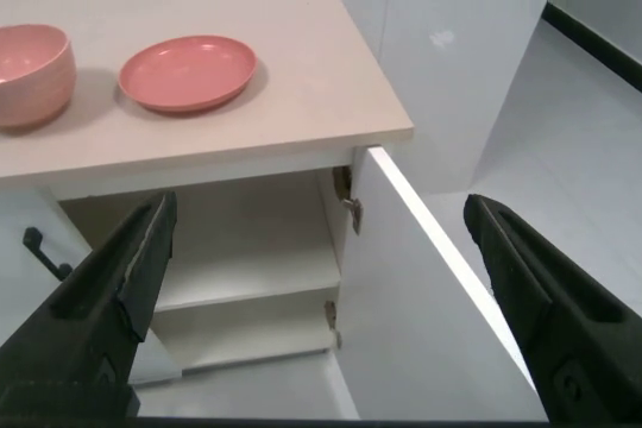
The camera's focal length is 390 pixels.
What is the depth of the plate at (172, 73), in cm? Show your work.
True span ≈ 16.8 cm
Edges: (120, 73), (252, 73)
Apparent span = 252 − 120 = 132 px
Distance from the camera = focal length × true span / apparent span = 390 × 16.8 / 132 = 49.6 cm
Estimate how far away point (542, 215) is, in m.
1.430
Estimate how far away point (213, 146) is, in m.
0.432
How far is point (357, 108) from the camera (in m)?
0.483
